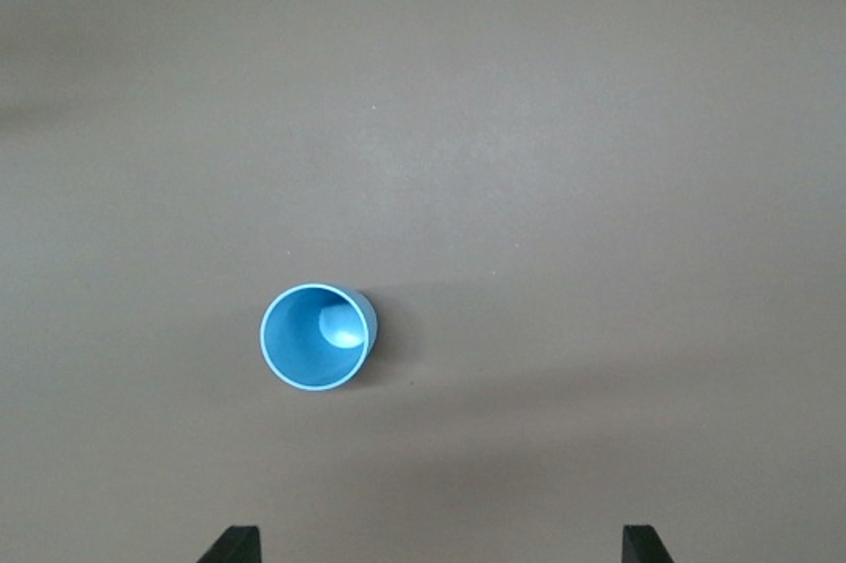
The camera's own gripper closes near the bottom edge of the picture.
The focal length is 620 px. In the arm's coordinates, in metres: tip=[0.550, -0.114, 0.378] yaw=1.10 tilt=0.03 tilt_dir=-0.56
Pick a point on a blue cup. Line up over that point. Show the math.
Blue cup: pixel (317, 331)
Going straight down, the gripper lands at: (472, 327)
Offset right in the image ≈ -0.135 m
Offset up in the image ≈ 0.001 m
Image right, in the arm's axes = (cos(yaw), sin(yaw)) = (cos(1.10), sin(1.10)) = (0.454, 0.891)
Image up, in the arm's axes = (-sin(yaw), cos(yaw)) = (-0.891, 0.454)
Move = offset right × image right + offset up × image up = -0.135 × (0.454, 0.891) + 0.001 × (-0.891, 0.454) = (-0.062, -0.120) m
Goal = tip + move = (0.550, -0.114) + (-0.062, -0.120) = (0.488, -0.234) m
Length of the move = √((-0.062)² + (-0.120)²) = 0.135 m
Lined up before moving (within 0.02 m)? 0.135 ≥ 0.02, so no
